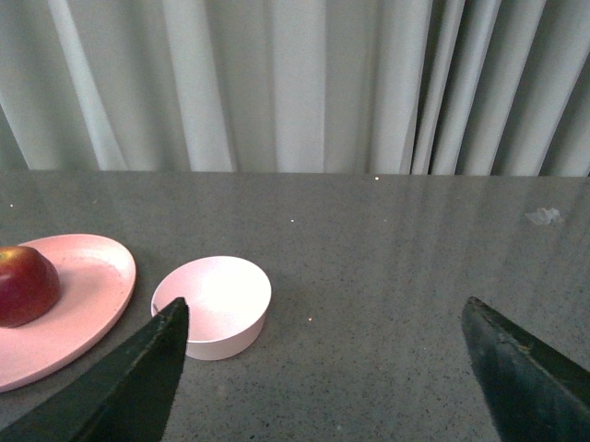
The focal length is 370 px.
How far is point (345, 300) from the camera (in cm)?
43.6
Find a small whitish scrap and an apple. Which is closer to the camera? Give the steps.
Small whitish scrap: at (544, 215), depth ~ 60.0 cm
Apple: at (29, 280), depth ~ 38.9 cm
Compare the depths: 38.9 < 60.0
Answer: apple
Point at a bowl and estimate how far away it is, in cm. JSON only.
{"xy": [226, 290], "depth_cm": 44.6}
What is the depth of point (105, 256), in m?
0.491
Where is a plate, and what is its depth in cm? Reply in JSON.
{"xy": [95, 266], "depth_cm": 48.8}
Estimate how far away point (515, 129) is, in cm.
66.9
